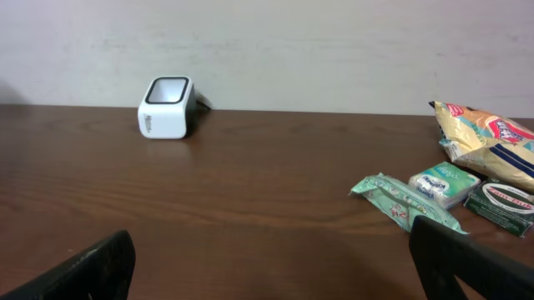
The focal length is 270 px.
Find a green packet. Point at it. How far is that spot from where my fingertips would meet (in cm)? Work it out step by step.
Where the fingertips would meet: pixel (264, 248), depth ≈ 9.5 cm
Green packet: pixel (403, 203), depth ≈ 29.7 cm
Ahead = object depth - fingertip depth = 29.7 - 9.5 = 20.2 cm
Right of the fingertips ≈ 15.3 cm
Down from the fingertips ≈ 2.6 cm
Distance = √(ahead² + right² + down²) = √(20.2² + 15.3² + 2.6²) = 25.5 cm
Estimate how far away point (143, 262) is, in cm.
28.0
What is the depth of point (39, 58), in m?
0.614
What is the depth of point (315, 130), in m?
0.527
